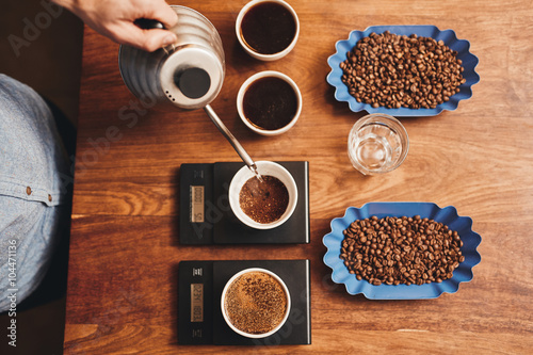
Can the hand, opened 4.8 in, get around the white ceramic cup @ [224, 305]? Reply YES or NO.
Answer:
YES
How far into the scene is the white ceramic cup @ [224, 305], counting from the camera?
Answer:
26.6 in
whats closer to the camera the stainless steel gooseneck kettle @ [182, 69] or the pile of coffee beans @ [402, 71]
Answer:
the stainless steel gooseneck kettle
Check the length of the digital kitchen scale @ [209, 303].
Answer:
7.6 in
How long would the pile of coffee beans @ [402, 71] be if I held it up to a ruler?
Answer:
7.3 in
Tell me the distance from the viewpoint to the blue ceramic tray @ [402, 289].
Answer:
27.9 in
